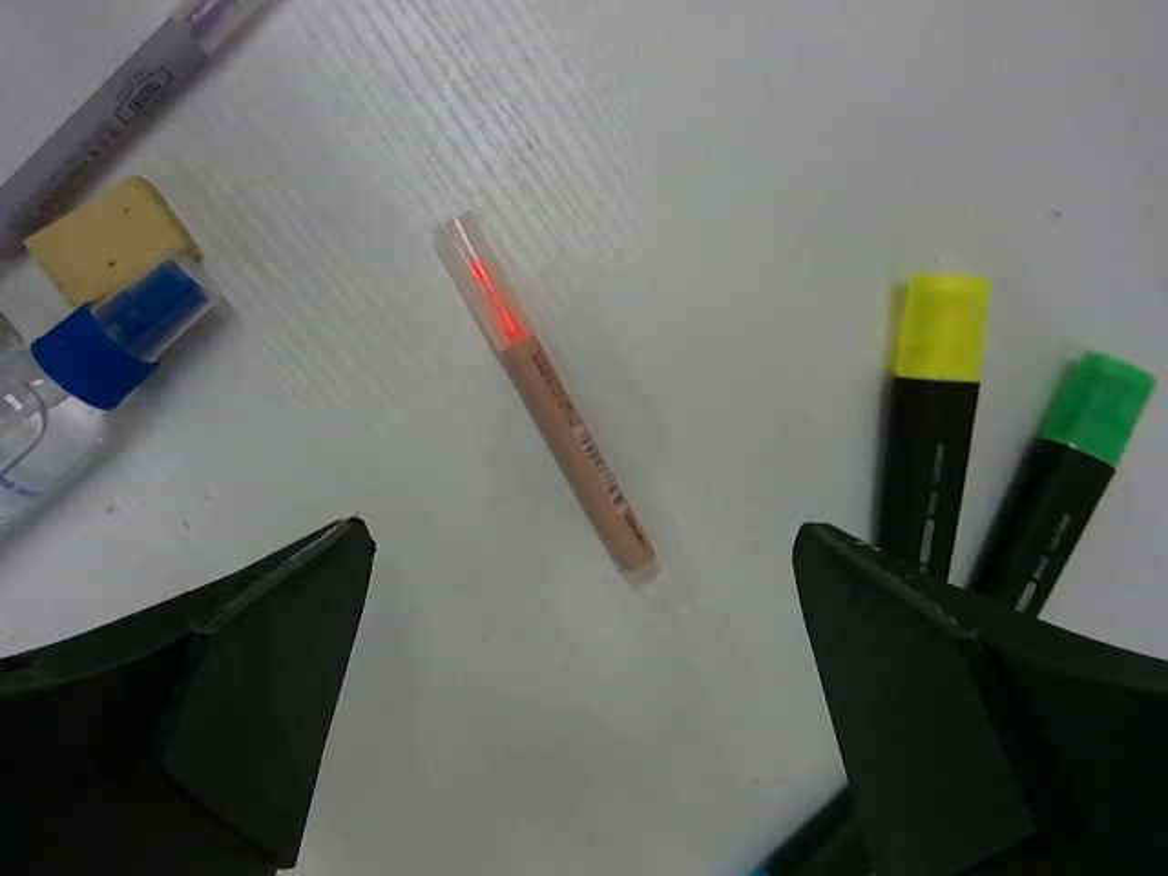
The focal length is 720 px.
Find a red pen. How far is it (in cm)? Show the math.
Pixel: (548, 393)
Endpoints: (449, 222), (643, 582)
Size in pixels = √((643 − 449)² + (582 − 222)²) = 409 px
Physical size ≈ 12.2 cm
Depth = focal length × physical size / size in pixels = 720 × 12.2 / 409 = 21.5 cm
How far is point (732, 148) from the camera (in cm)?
21.3
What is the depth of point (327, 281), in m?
0.199
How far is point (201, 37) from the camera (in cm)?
18.5
